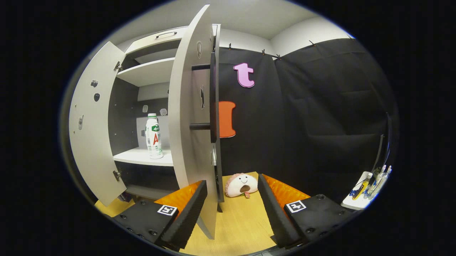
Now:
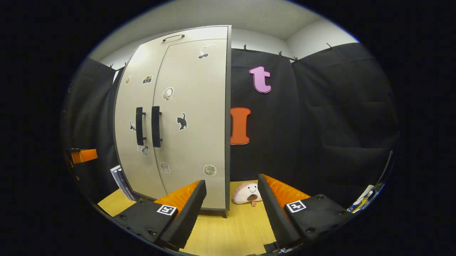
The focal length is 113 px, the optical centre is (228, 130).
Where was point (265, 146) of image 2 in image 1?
[252, 138]
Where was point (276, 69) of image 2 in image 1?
[259, 65]
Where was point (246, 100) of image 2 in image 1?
[231, 95]
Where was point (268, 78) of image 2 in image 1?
[252, 74]
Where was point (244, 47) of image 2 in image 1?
[229, 46]
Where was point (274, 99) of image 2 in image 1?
[258, 93]
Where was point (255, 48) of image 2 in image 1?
[239, 46]
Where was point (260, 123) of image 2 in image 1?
[245, 116]
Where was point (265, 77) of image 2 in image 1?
[249, 73]
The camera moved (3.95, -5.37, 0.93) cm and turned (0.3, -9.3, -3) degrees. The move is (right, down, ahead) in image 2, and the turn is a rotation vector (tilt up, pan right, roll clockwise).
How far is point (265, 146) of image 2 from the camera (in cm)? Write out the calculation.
Match in image 1: (252, 138)
Lens distortion: small
With the camera's turn undone = (252, 138) rotated by (-0.3, 9.3, 3) degrees = (272, 141)
Parallax in x = 272 - 265 = 7 px, too small to triangulate
Estimated depth ≈ 92.3 cm
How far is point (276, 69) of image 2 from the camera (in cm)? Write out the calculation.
Match in image 1: (259, 65)
Lens distortion: too large to triangulate
Estimated depth ≈ 90.6 cm
